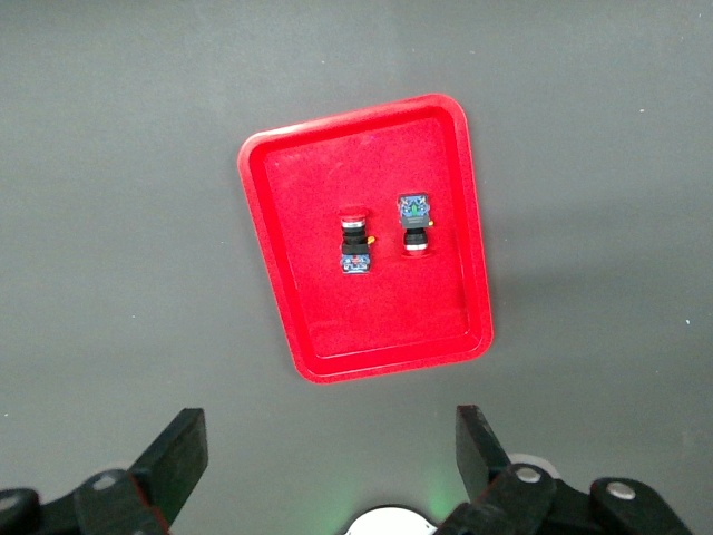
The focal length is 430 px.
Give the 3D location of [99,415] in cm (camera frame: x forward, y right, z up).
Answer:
(64.6, -39.3, -21.6)

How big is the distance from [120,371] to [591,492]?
66.3 centimetres

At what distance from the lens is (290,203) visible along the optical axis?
53.8 cm

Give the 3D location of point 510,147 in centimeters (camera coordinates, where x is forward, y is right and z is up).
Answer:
(51.1, 17.9, 14.8)

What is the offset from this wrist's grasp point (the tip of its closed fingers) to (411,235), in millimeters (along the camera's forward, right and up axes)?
(353, 72, 106)

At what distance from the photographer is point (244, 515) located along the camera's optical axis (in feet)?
2.30

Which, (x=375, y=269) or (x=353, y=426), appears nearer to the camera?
(x=375, y=269)

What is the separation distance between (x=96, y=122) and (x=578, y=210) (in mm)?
596

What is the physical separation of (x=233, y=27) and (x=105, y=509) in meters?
0.51

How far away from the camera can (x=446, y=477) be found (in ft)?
2.18

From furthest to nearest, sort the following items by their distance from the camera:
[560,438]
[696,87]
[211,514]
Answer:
[211,514]
[560,438]
[696,87]

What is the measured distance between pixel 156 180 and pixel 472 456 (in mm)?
524

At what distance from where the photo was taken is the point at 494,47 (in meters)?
0.48

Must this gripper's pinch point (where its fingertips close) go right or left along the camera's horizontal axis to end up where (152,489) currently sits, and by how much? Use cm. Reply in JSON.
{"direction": "left", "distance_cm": 4.5}

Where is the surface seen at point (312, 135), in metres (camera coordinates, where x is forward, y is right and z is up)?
(0.502, -0.055, 0.159)

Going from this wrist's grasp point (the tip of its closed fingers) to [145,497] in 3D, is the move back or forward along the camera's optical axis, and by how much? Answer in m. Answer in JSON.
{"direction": "back", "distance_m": 0.054}

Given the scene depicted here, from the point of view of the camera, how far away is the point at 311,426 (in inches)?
25.27

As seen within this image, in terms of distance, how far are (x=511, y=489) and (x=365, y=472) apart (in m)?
0.62

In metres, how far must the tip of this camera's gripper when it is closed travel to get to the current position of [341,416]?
0.49

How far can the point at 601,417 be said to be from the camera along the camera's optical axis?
62.1 centimetres

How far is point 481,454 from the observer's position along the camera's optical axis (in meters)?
0.12

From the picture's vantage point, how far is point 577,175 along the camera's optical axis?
1.699ft

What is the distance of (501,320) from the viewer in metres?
0.58

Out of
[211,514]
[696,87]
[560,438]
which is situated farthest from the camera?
[211,514]

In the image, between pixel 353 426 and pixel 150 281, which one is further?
pixel 353 426

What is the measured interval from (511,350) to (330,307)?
257 mm

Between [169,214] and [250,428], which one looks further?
[250,428]
